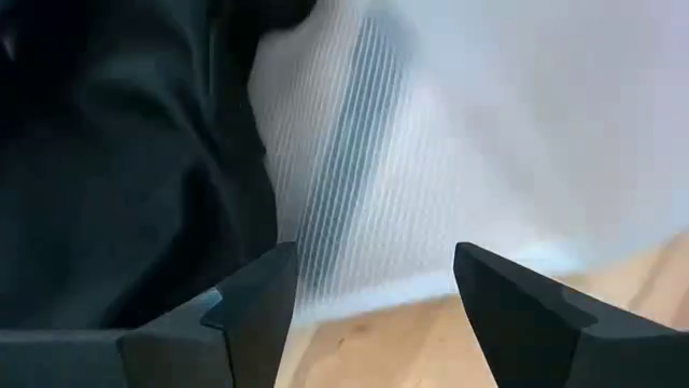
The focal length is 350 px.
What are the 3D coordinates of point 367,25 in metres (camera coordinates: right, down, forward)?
(0.010, -0.083, 0.168)

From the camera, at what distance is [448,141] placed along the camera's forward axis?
0.498 ft

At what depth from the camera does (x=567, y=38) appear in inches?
5.75

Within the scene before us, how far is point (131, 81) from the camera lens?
0.491ft

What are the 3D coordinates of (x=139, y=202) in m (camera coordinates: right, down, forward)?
(-0.089, 0.002, 0.148)

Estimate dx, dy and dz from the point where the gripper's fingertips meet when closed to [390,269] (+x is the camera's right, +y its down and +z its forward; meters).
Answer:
(0.008, 0.012, 0.040)

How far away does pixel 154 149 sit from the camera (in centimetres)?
14.9

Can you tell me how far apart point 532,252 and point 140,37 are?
7.45 inches

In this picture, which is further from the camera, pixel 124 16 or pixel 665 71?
pixel 124 16

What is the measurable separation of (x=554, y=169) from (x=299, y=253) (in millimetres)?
113

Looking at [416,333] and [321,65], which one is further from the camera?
[321,65]

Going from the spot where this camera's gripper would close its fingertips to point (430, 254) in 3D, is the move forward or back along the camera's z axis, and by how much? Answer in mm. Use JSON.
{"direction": "forward", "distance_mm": 37}

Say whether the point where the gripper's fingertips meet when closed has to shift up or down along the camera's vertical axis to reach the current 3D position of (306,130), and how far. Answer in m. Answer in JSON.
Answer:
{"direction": "up", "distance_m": 0.051}

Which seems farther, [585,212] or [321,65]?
[321,65]

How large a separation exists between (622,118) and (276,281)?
0.146 metres

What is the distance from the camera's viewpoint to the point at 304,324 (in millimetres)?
155

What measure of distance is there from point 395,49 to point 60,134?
0.159 m

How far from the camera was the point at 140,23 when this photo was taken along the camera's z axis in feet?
0.501

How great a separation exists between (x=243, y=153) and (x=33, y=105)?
0.106 metres

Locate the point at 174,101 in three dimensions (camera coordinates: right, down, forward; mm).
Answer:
(-71, -39, 143)

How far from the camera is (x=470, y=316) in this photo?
95 millimetres

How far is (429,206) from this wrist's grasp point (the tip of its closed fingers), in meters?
0.049

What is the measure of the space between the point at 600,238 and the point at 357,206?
3.76 inches

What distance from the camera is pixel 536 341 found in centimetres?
6.9

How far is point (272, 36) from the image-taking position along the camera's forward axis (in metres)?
0.164
